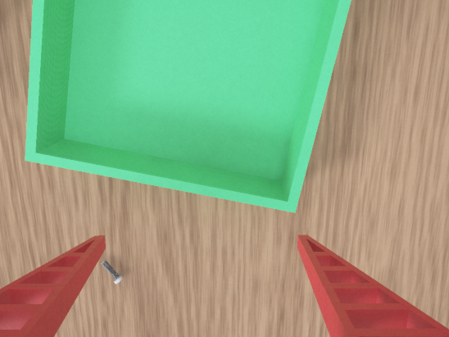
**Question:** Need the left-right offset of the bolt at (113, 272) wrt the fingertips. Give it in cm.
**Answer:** About 8.9 cm to the left, I think.

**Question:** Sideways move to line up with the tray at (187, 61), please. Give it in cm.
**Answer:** Probably 1.8 cm to the left.

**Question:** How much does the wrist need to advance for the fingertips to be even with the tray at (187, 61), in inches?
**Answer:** Estimated 5.2 in.

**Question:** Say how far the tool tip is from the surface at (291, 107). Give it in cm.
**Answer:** Roughly 15.1 cm.

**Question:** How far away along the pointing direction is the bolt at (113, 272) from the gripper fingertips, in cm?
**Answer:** About 13.8 cm along the axis.

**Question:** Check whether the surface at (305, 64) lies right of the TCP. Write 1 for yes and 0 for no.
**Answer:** 1

